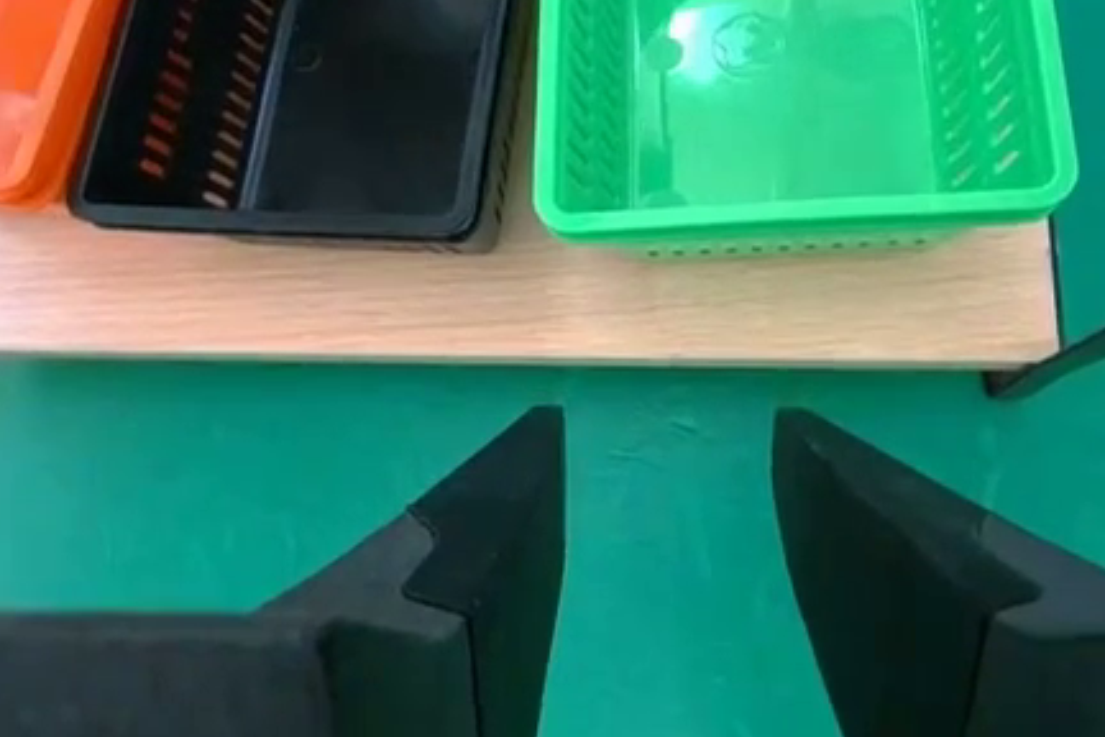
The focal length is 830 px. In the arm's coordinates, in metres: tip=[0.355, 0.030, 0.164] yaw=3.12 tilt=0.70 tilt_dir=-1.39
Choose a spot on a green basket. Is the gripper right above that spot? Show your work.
Green basket: pixel (801, 78)
Where the gripper would land: (715, 538)
Offset right in the image ≈ 0.033 m
Offset up in the image ≈ 0.127 m
Image right, in the arm's axes = (cos(yaw), sin(yaw)) = (cos(3.12), sin(3.12)) = (-1.000, 0.022)
Image up, in the arm's axes = (-sin(yaw), cos(yaw)) = (-0.022, -1.000)
Move = offset right × image right + offset up × image up = 0.033 × (-1.000, 0.022) + 0.127 × (-0.022, -1.000) = (-0.036, -0.126) m
Goal = tip + move = (0.355, 0.030) + (-0.036, -0.126) = (0.319, -0.096) m
Length of the move = √((-0.036)² + (-0.126)²) = 0.131 m
Lined up (within 0.02 m)? 0.131 ≥ 0.02, so no
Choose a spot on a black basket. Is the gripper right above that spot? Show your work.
Black basket: pixel (308, 116)
Where the gripper would land: (715, 538)
Offset right in the image ≈ -0.127 m
Offset up in the image ≈ 0.135 m
Image right, in the arm's axes = (cos(yaw), sin(yaw)) = (cos(3.12), sin(3.12)) = (-1.000, 0.022)
Image up, in the arm's axes = (-sin(yaw), cos(yaw)) = (-0.022, -1.000)
Move = offset right × image right + offset up × image up = -0.127 × (-1.000, 0.022) + 0.135 × (-0.022, -1.000) = (0.124, -0.138) m
Goal = tip + move = (0.355, 0.030) + (0.124, -0.138) = (0.479, -0.108) m
Length of the move = √(0.124² + (-0.138)²) = 0.186 m
Lined up (within 0.02 m)? 0.186 ≥ 0.02, so no
